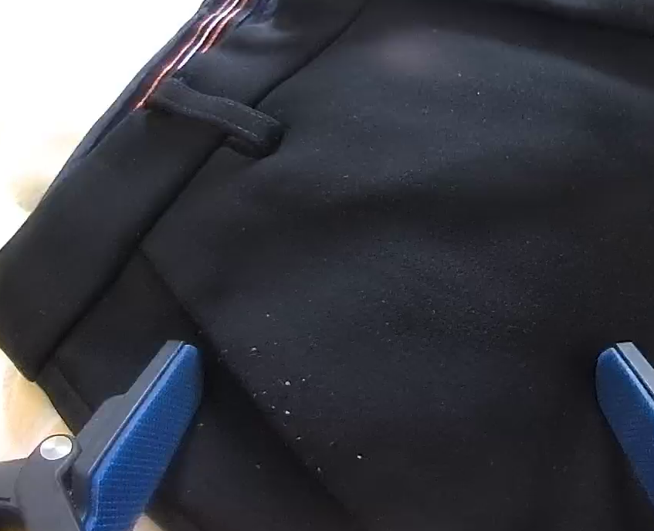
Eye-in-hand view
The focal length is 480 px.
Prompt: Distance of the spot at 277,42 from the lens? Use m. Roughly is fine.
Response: Seen from the camera, the spot at 277,42 lies at a depth of 0.14 metres.

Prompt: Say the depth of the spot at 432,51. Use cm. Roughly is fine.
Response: The spot at 432,51 is at a depth of 13 centimetres.

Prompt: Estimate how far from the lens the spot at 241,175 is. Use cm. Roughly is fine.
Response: The spot at 241,175 sits 12 centimetres from the camera.

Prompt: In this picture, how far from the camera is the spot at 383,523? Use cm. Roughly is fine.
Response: Relative to the camera, the spot at 383,523 sits at a depth of 9 centimetres.

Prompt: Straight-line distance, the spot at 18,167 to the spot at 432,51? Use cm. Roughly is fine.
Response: The spot at 18,167 and the spot at 432,51 are 16 centimetres apart.

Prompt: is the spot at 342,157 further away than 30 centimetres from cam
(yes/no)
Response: no

